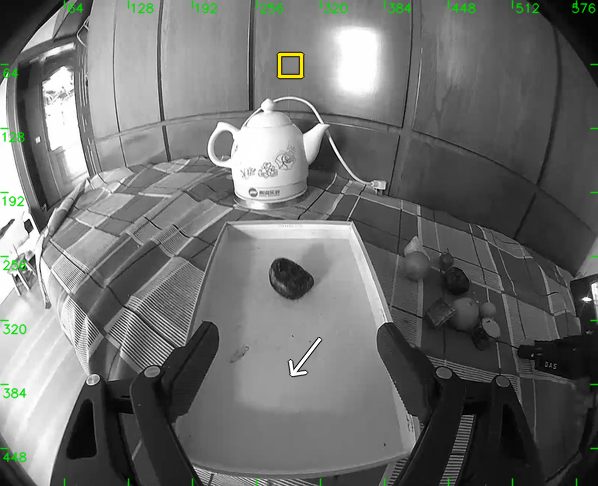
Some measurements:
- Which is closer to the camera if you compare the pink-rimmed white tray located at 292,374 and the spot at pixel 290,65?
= pink-rimmed white tray located at 292,374
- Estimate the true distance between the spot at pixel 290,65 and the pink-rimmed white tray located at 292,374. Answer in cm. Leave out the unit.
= 59
